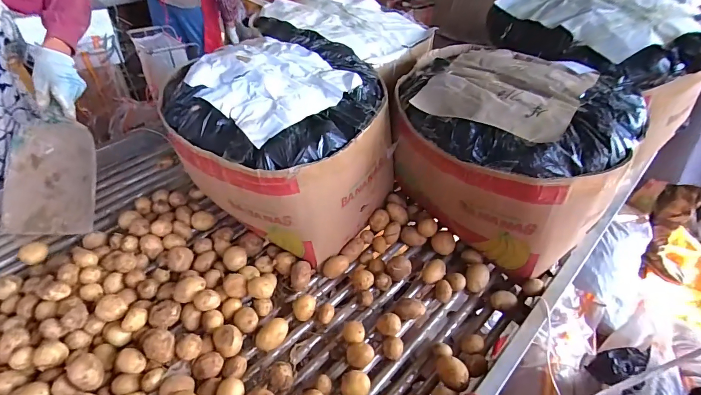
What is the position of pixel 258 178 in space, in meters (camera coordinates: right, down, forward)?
(-0.137, -0.028, 0.545)

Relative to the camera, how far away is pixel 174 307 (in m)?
0.616

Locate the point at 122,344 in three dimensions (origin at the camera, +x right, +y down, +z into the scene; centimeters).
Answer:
(-36.5, 23.6, 58.8)

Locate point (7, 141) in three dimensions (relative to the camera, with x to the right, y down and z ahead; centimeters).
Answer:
(-73.8, -12.1, 79.0)

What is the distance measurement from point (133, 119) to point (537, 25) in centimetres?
142.0

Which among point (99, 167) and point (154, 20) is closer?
point (99, 167)

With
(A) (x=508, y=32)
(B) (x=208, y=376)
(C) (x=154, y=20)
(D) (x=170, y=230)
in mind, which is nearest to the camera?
(B) (x=208, y=376)

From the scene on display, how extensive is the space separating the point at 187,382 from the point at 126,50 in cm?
210.8

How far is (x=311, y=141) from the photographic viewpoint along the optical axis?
55.6 cm

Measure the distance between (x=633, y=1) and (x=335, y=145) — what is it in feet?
2.086

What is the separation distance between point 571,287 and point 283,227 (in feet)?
3.442

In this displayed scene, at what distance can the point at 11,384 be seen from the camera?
521 millimetres

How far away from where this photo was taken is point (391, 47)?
2.667 feet

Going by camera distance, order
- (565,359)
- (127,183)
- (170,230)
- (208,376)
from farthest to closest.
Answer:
(565,359), (127,183), (170,230), (208,376)

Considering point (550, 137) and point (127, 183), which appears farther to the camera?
point (127, 183)

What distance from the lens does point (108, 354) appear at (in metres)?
0.570

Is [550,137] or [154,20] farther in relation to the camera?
[154,20]

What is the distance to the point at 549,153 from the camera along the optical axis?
19.70 inches

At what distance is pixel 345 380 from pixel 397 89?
50.7 cm

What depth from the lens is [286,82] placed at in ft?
2.032

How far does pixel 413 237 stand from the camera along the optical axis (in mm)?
739

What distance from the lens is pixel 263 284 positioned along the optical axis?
62.5cm

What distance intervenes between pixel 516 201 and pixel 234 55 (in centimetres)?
54.7
